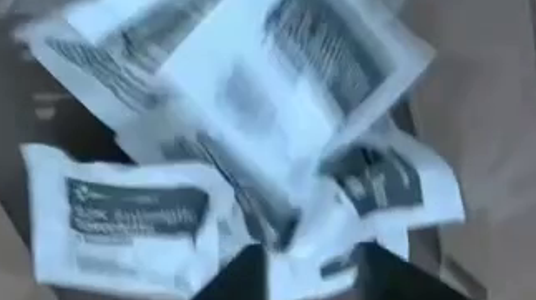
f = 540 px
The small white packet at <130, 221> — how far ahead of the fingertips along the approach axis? 3.0 cm
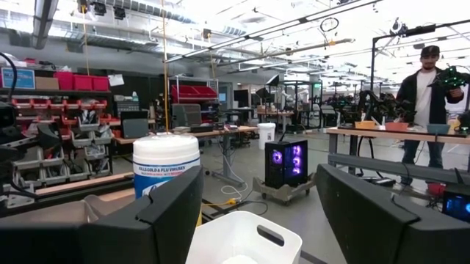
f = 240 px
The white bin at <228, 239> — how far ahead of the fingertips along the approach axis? 20.5 cm
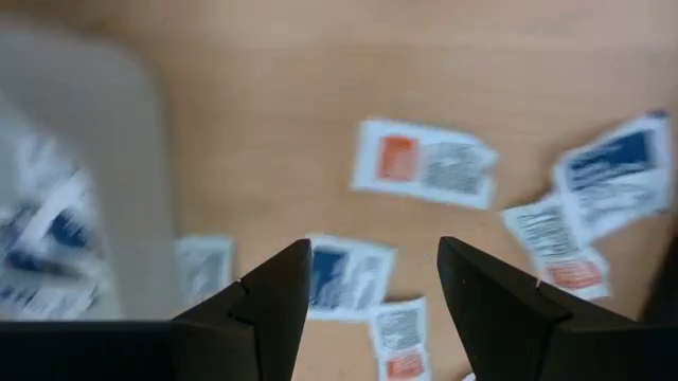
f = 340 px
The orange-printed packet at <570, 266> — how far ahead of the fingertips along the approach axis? 4.8 cm
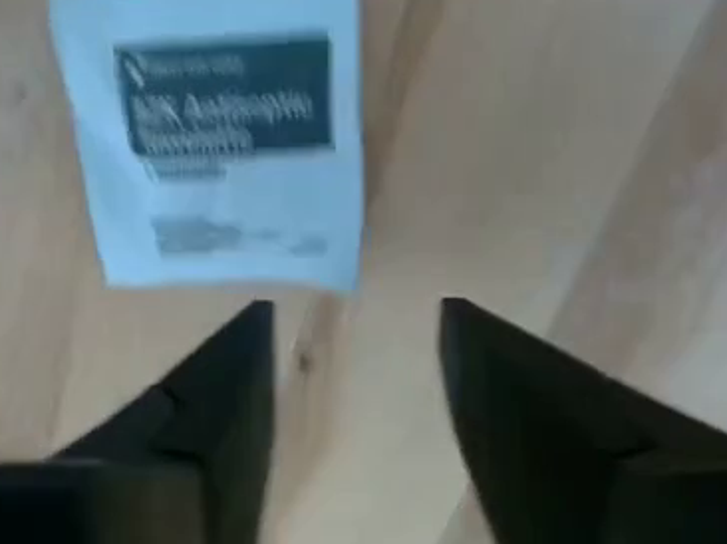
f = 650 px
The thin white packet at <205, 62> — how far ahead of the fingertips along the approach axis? 1.4 cm
